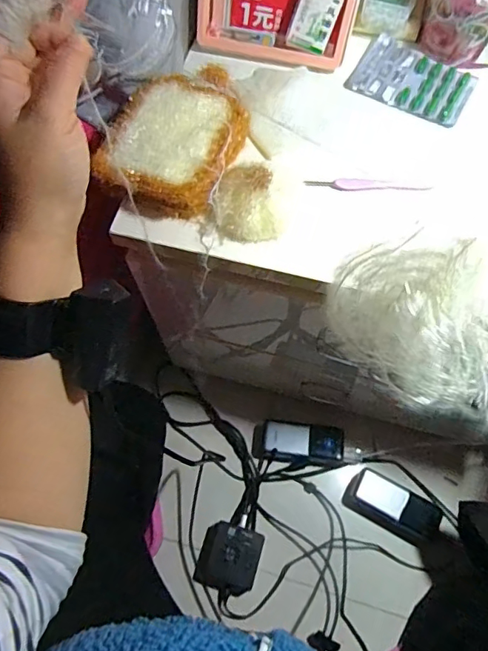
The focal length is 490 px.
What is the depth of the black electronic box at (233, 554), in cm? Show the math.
Edges: (239, 525), (218, 592)
Real span ≈ 10.4 cm
Span in pixels = √((239 − 218)² + (592 − 525)²) = 70 px
Depth = focal length × real span / span in pixels = 490 × 10.4 / 70 = 72.8 cm
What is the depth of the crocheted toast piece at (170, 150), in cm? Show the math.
Edges: (219, 68), (135, 202)
Real span ≈ 15.1 cm
Span in pixels = √((219 − 135)² + (202 − 68)²) = 158 px
Depth = focal length × real span / span in pixels = 490 × 15.1 / 158 = 46.8 cm
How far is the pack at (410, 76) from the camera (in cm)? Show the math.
Edges: (359, 59), (467, 103)
Real span ≈ 12.4 cm
Span in pixels = √((467 − 359)² + (103 − 59)²) = 117 px
Depth = focal length × real span / span in pixels = 490 × 12.4 / 117 = 51.9 cm
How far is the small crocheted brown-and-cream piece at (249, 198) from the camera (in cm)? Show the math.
Edges: (245, 163), (245, 243)
Real span ≈ 7.0 cm
Span in pixels = 243 − 163 = 80 px
Depth = focal length × real span / span in pixels = 490 × 7.0 / 80 = 42.9 cm
